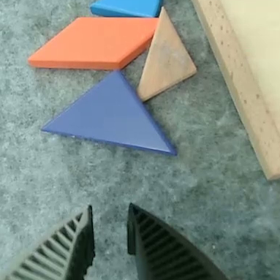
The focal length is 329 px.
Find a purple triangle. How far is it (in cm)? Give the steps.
Position in the image: (109, 118)
Edges: (108, 143), (121, 72)
Size in the image = √((121 − 108)² + (143 − 72)²) = 72 px
Real size ≈ 3.4 cm
Depth = focal length × real size / size in the image = 329 × 3.4 / 72 = 15.5 cm
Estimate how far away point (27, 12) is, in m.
0.190
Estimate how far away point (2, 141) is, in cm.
17.3
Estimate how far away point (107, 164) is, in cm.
16.0
